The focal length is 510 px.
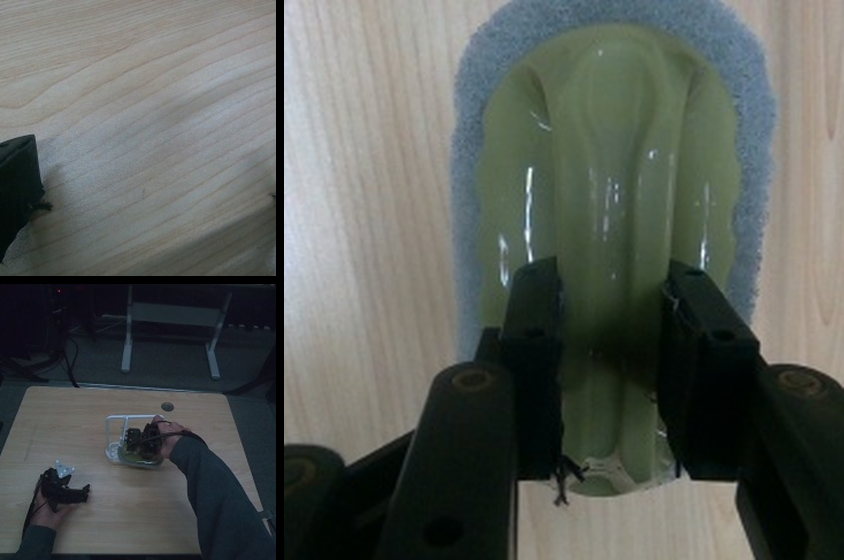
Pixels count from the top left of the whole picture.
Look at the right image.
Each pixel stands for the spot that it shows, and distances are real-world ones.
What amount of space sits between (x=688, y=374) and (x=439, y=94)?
0.504ft

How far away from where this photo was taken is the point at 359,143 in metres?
0.184

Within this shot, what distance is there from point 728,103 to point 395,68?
0.137 metres

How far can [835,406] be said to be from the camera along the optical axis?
6.6 cm

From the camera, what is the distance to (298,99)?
6.88 inches

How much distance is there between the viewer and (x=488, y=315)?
0.112m

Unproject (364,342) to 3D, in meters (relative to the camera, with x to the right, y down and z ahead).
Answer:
(-0.079, 0.025, 0.200)

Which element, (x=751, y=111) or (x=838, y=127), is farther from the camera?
(x=838, y=127)

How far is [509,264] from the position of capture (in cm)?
10.0

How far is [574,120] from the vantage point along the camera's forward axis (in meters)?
0.082

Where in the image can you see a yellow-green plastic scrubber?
[611,141]

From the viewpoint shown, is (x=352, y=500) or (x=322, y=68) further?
(x=322, y=68)

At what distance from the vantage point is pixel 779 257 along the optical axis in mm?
256

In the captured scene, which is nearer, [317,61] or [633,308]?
[633,308]

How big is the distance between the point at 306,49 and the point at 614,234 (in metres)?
0.148

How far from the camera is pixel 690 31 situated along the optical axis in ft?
0.295

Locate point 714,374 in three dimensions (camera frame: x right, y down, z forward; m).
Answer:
(0.022, 0.014, 0.076)
